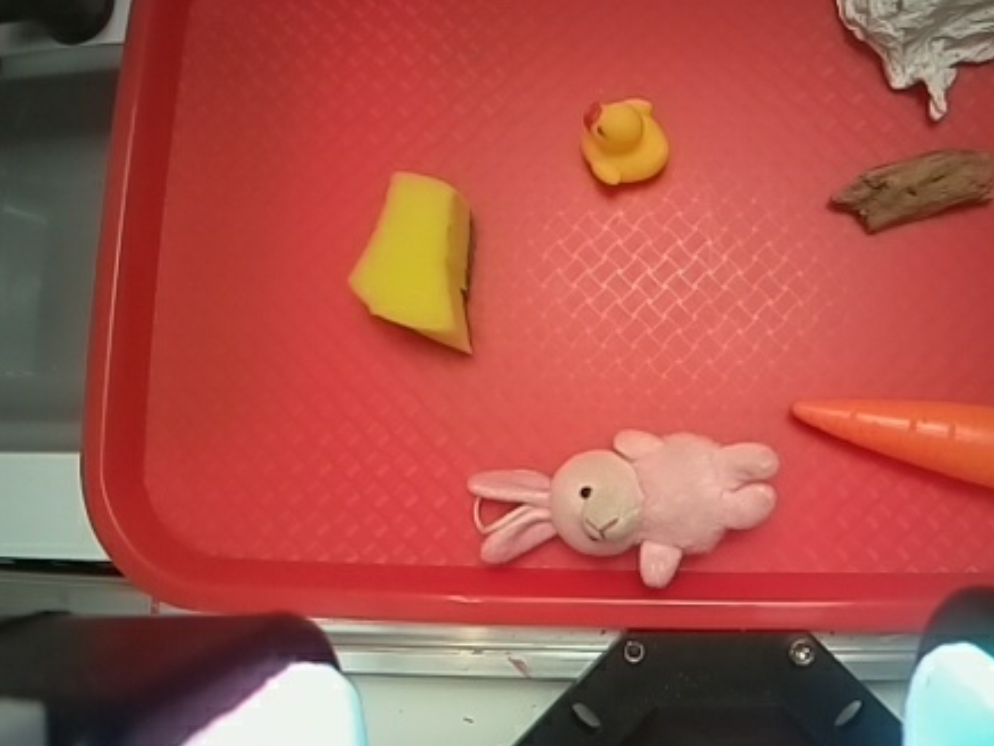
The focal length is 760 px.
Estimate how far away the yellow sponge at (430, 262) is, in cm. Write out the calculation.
Real span ≈ 5.2 cm
Edges: (404, 326), (460, 194)
Apparent span = √((460 - 404)² + (326 - 194)²) = 143 px
Depth = focal length · real span / apparent span = 760 · 5.2 / 143 = 27.6 cm
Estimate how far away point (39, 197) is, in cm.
30.5
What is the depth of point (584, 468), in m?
0.26
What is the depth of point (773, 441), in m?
0.29
